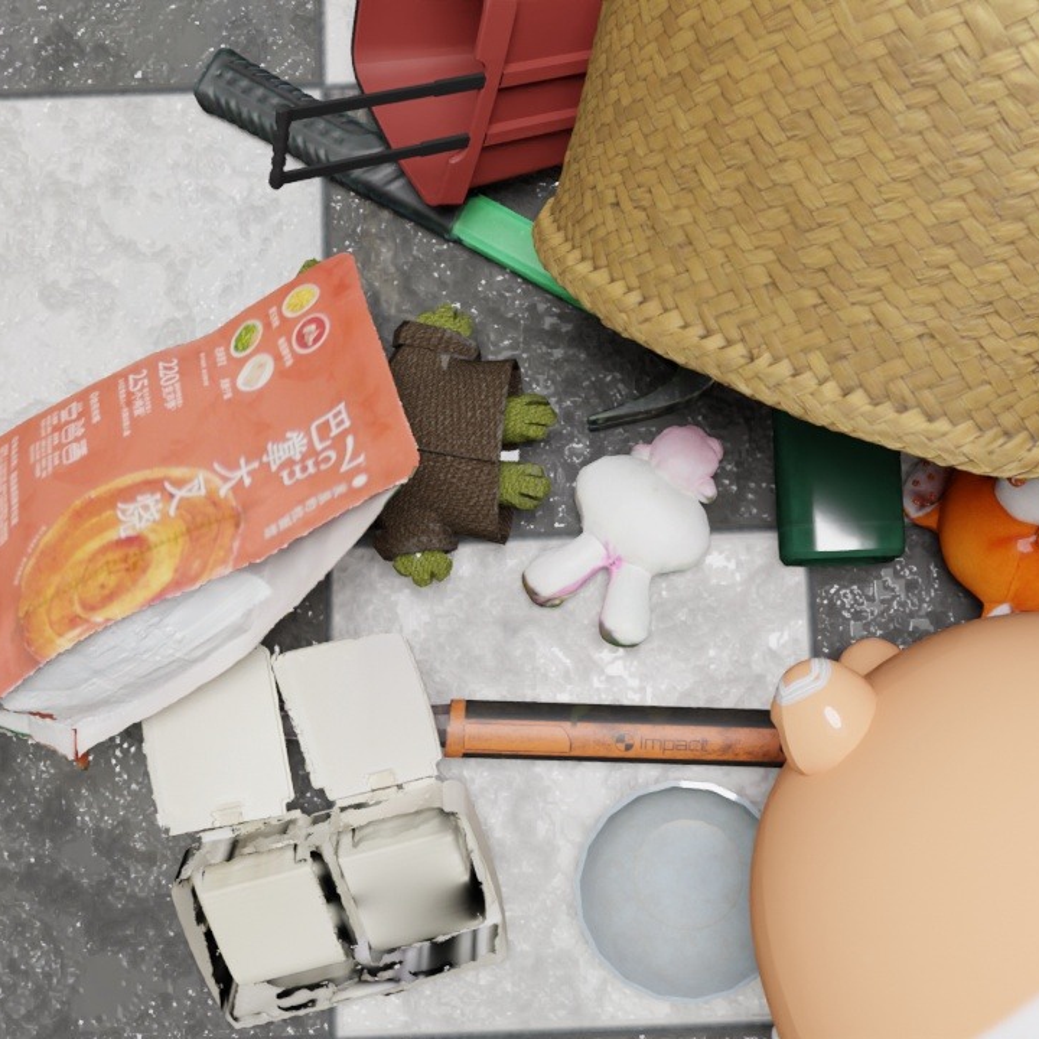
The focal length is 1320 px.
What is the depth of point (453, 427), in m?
0.618
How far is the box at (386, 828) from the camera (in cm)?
62.7
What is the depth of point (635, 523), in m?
0.655
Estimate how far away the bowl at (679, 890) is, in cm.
65.0
